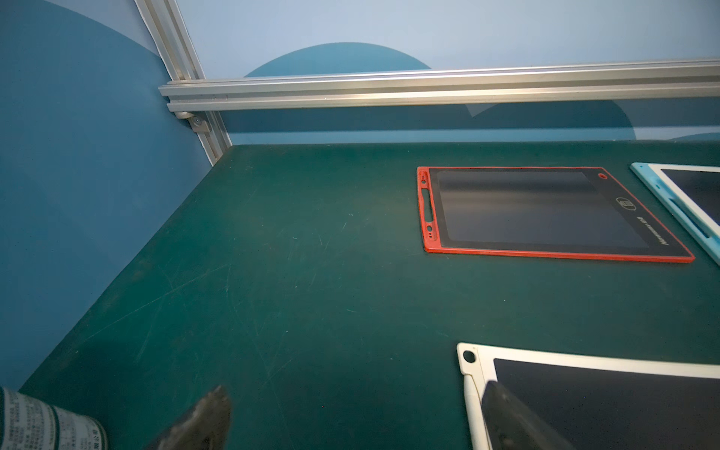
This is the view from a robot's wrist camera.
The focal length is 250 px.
(1) If we only count the gripper's forward direction, how far is the tablet at pixel <511, 211> from the fingertips, in centimeters? No need to be exact. Don't use digits.
Solution: nineteen centimetres
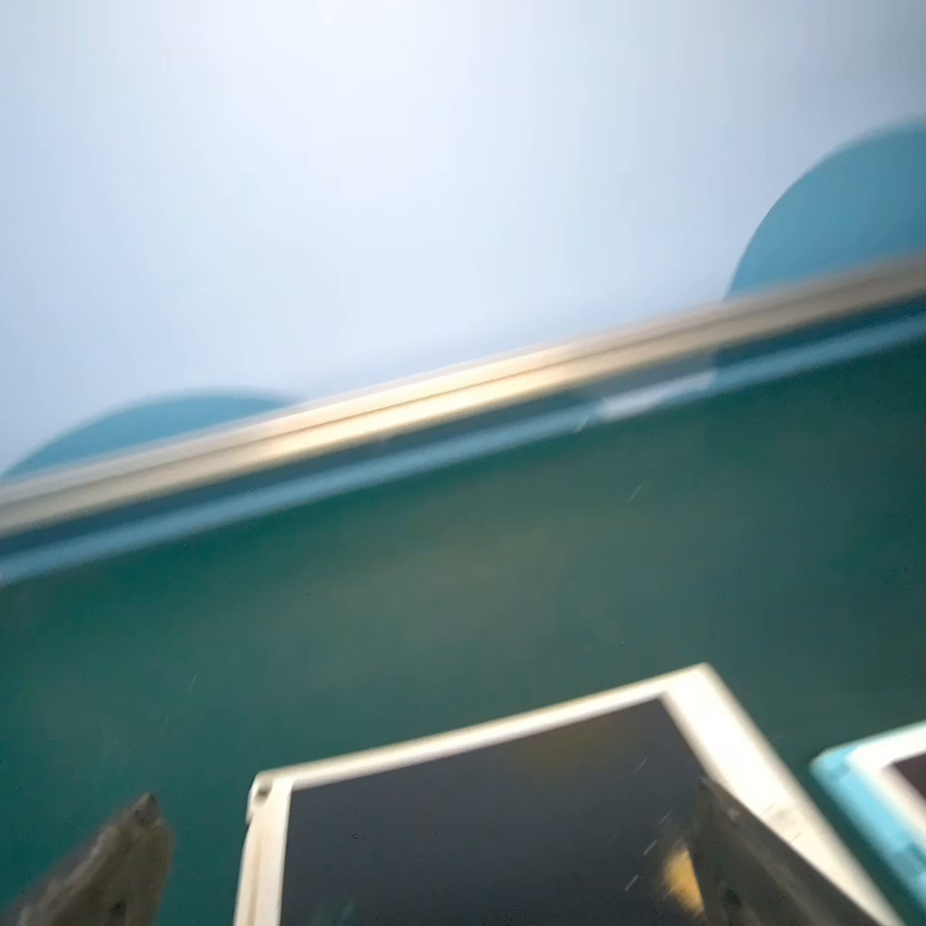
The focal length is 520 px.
(2) If we only count the gripper's forward direction, how far is the white-framed tablet at pixel <481, 812> from the fingertips, in centimeters? No need to be exact. Don't use digits.
Solution: nine centimetres
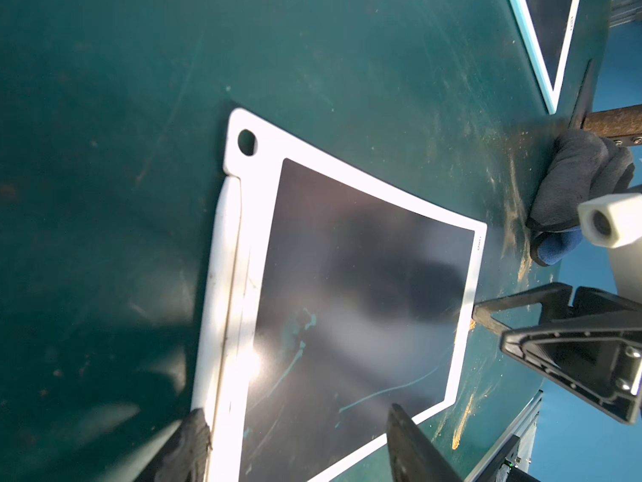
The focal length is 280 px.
(3) If we only count the gripper's forward direction, how far is the grey cloth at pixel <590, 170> from the fingertips, in centimeters? No need to be exact. Don't use digits.
Solution: twenty-seven centimetres
